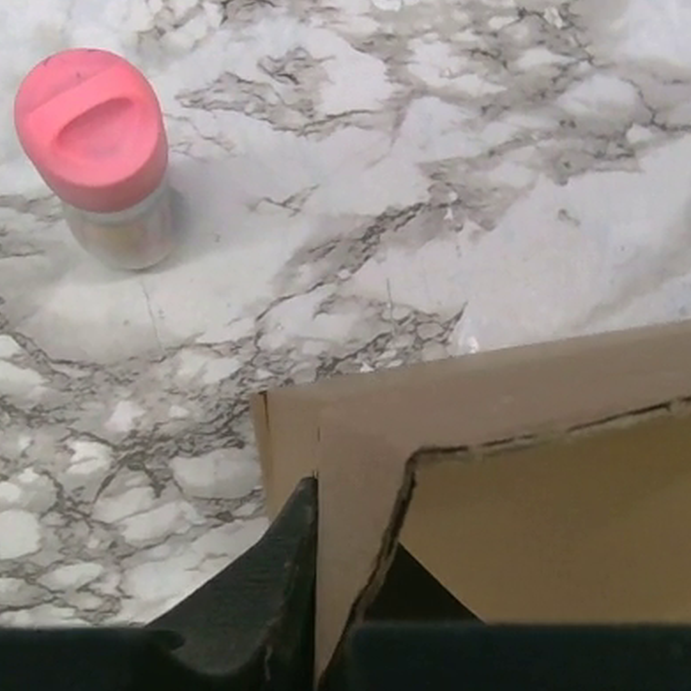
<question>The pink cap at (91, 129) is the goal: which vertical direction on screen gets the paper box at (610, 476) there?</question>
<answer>up</answer>
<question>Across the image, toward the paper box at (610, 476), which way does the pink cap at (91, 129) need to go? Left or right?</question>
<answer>right</answer>
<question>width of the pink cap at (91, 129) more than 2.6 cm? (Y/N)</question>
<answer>Y</answer>
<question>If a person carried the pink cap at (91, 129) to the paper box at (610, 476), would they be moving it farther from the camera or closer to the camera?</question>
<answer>farther</answer>
